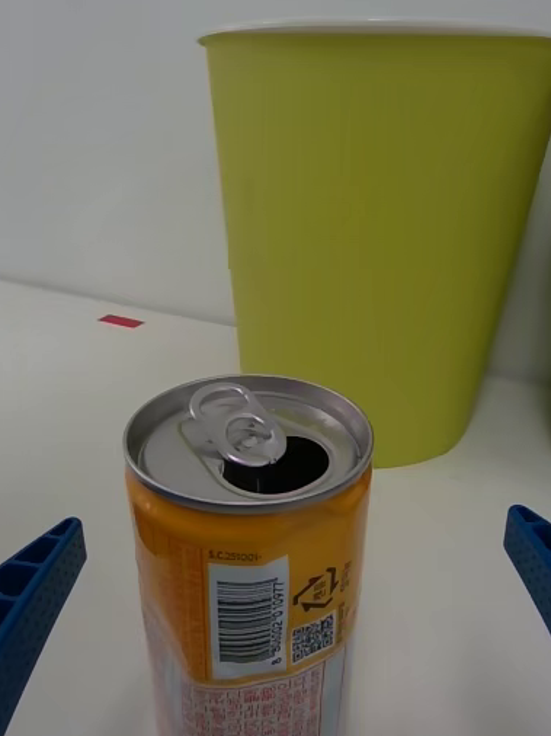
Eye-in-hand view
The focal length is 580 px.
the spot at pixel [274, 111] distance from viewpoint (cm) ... 26.3
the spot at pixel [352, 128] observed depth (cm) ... 25.1
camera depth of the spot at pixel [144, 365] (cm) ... 47.1
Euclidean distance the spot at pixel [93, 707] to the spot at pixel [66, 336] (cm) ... 37.7
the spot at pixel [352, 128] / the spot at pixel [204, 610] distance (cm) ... 21.4
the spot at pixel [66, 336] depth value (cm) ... 52.5
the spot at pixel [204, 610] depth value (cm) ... 10.8
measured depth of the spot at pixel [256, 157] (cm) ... 28.3
